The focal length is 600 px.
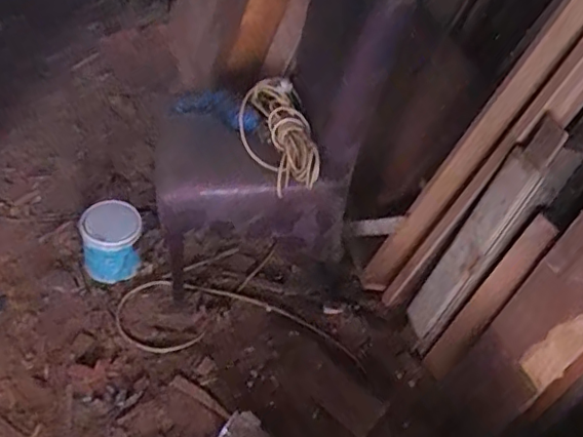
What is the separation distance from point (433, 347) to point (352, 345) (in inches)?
9.77

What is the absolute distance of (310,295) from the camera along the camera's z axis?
1969 millimetres

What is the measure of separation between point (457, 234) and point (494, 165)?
0.696 feet

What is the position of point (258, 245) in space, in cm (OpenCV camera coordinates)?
(-11.0, 9.0, 199.7)

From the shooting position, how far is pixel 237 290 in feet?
6.480

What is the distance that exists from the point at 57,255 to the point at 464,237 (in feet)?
4.474

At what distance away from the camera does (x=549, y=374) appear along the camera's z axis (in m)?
1.448

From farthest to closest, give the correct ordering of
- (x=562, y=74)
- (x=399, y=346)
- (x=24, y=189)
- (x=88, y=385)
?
(x=24, y=189) → (x=399, y=346) → (x=88, y=385) → (x=562, y=74)

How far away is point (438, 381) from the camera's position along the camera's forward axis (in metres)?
1.738

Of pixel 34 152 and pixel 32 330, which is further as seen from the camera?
pixel 34 152

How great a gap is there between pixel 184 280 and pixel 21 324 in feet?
1.639

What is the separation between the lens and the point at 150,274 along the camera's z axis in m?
1.959

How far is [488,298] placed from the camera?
1628 millimetres

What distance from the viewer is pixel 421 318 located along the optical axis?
1.810 meters

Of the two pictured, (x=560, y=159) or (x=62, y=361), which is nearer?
(x=560, y=159)

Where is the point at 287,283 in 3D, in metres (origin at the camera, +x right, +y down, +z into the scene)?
(-0.012, 0.214, 1.986)

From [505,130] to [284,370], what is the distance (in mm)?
900

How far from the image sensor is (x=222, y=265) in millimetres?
1993

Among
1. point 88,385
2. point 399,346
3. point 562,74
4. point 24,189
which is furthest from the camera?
point 24,189

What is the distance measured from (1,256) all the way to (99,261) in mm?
329

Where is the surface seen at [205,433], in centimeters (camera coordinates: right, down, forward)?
(-22.4, 56.3, 158.0)

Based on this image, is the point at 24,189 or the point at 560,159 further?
the point at 24,189

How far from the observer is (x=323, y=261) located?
1900 millimetres
